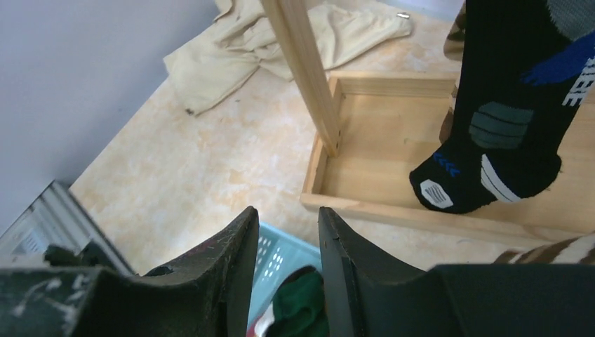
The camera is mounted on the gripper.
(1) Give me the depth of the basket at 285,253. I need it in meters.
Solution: approx. 0.47 metres
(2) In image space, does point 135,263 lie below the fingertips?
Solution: yes
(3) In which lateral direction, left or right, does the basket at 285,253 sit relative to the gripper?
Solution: left
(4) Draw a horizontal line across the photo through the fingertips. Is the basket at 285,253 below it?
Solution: yes
